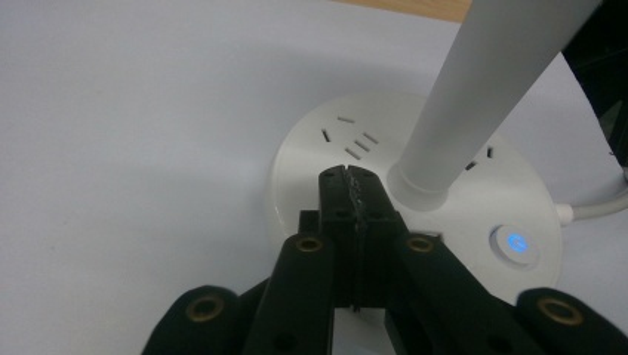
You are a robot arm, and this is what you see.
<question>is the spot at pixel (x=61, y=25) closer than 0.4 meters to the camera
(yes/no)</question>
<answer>yes</answer>
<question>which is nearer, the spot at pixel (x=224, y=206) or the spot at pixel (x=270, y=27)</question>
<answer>the spot at pixel (x=224, y=206)</answer>
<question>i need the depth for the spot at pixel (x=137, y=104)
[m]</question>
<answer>about 0.180 meters</answer>
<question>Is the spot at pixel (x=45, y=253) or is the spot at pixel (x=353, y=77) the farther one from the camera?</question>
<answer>the spot at pixel (x=353, y=77)</answer>
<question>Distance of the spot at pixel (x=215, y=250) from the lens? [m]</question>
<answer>about 0.136 meters</answer>
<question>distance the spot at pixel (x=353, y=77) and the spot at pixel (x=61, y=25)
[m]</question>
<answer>about 0.197 meters</answer>
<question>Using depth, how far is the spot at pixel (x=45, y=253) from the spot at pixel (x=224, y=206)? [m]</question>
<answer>about 0.072 meters</answer>
